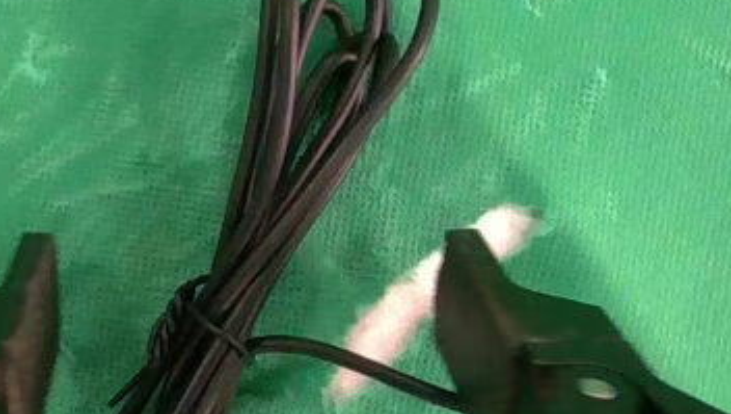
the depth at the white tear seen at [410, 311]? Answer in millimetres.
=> 162 mm.
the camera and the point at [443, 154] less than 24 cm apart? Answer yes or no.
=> Yes.
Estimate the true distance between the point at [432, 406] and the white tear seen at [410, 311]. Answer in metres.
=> 0.017 m.
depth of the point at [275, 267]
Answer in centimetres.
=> 15.1 cm.
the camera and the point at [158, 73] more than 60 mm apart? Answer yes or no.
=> Yes.
